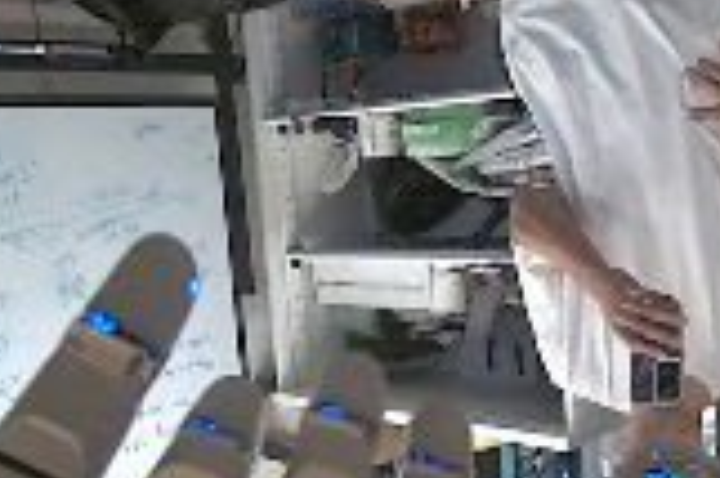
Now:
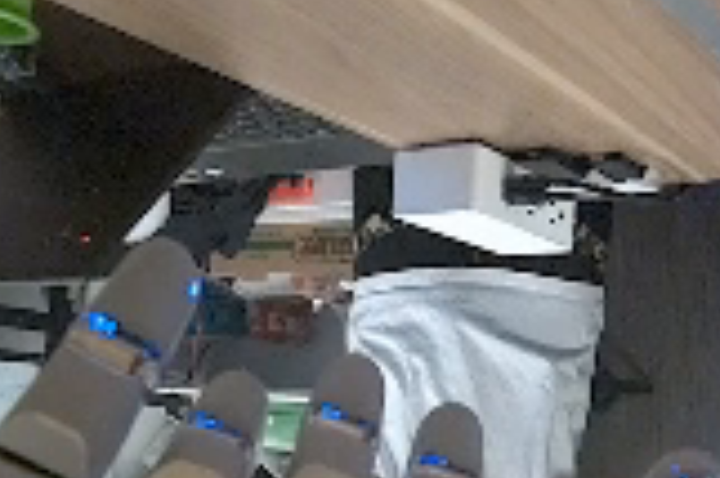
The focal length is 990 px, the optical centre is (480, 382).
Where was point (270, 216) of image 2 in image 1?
out of view
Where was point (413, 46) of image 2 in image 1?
out of view
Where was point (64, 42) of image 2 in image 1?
out of view
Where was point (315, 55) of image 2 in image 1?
out of view
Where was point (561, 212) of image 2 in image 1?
out of view
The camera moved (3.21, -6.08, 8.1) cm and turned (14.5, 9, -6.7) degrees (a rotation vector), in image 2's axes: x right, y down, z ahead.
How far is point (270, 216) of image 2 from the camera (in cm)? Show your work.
Same point in image 1: out of view, so can't triangulate
Depth by eye ≈ 196.1 cm
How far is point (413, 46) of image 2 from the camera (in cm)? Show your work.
Same point in image 1: out of view, so can't triangulate
Depth by eye ≈ 51.2 cm
